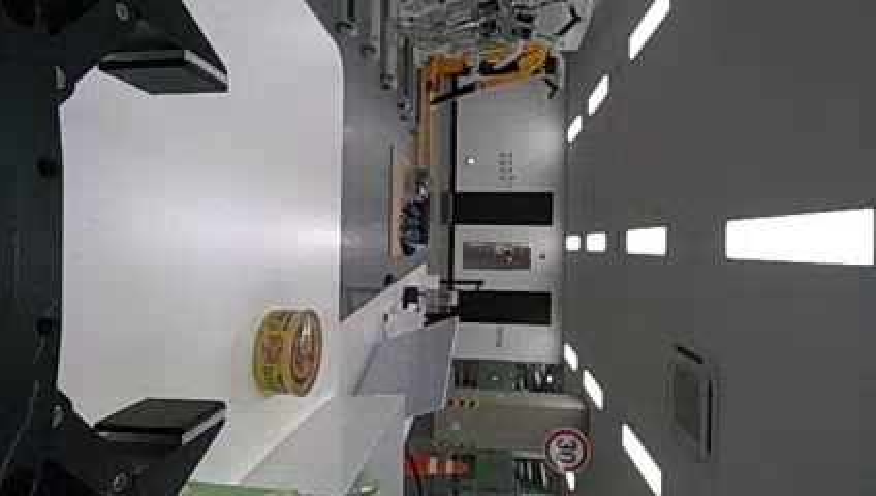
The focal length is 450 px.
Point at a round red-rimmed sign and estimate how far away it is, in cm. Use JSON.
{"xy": [567, 445], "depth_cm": 448.2}
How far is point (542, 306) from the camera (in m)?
10.563
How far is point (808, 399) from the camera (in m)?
2.398
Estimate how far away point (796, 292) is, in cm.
253.6
